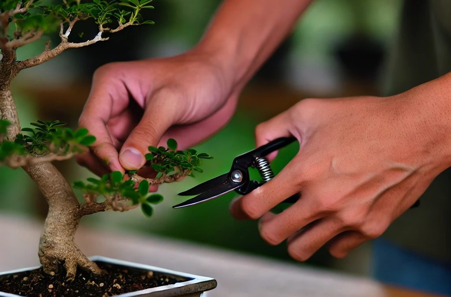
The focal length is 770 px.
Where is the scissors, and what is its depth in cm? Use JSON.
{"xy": [242, 177], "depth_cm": 53.0}
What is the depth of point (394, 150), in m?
0.510
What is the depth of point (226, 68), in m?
0.663
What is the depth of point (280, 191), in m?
0.531
